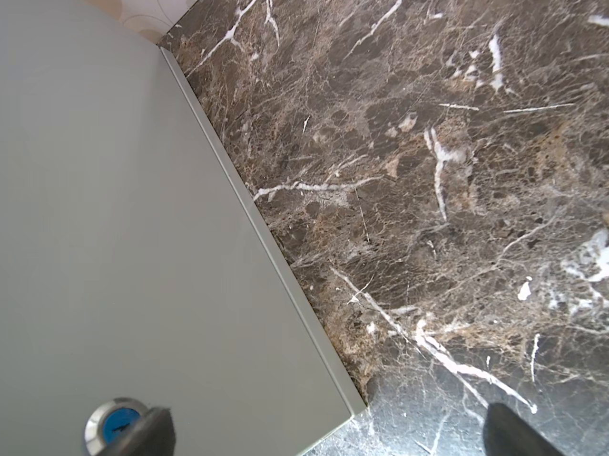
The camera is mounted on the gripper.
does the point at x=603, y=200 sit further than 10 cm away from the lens yep
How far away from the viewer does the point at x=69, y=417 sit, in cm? 13.0 cm, roughly.
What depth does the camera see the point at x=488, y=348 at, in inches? I'd say 8.0 in.
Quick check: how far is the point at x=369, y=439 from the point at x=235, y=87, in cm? About 38.5 cm.
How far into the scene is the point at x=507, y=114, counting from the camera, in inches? Approximately 8.5 in.
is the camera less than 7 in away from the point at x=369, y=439 nope
